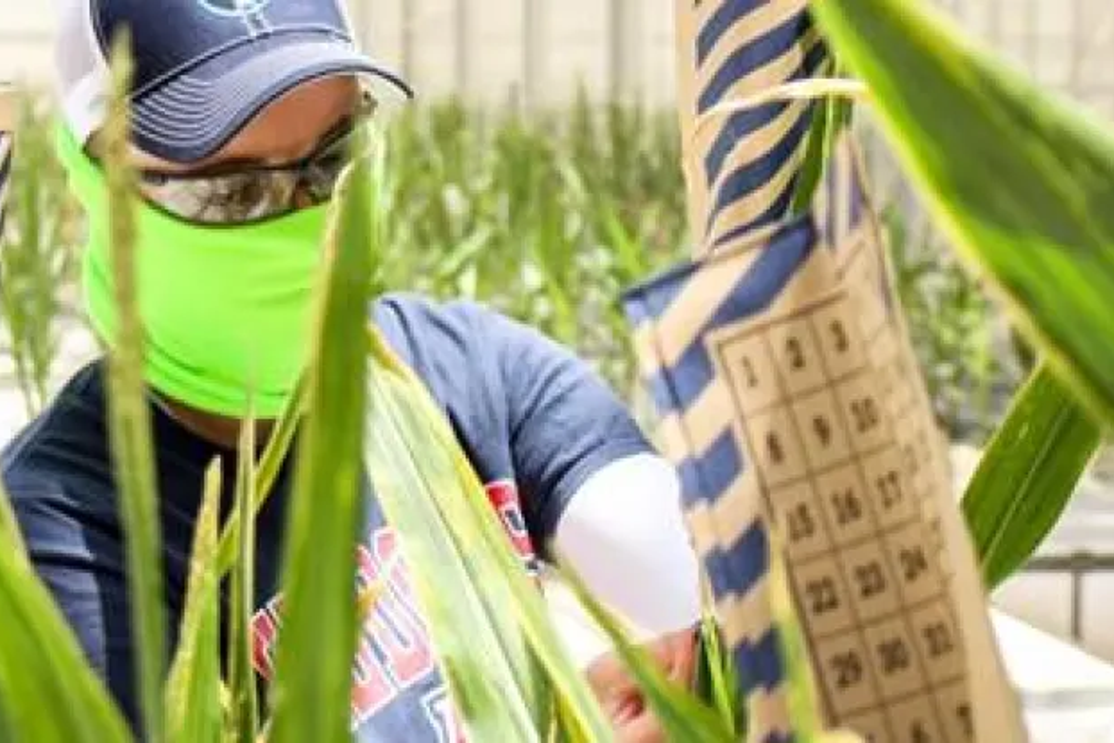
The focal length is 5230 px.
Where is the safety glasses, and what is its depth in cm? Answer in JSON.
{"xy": [255, 183], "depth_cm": 342.3}
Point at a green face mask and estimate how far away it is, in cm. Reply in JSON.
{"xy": [208, 296], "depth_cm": 353.2}
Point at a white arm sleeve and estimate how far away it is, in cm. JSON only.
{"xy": [633, 543], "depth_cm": 350.2}
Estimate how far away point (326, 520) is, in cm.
198.3
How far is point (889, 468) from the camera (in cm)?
198.0
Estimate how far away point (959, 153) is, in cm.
192.3
